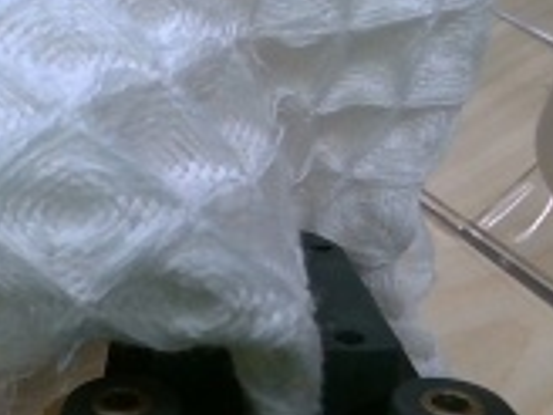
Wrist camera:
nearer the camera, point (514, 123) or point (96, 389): point (96, 389)
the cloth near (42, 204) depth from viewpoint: 7.0 centimetres
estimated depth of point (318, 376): 7.9 centimetres
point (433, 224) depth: 20.7 centimetres
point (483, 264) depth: 19.9 centimetres
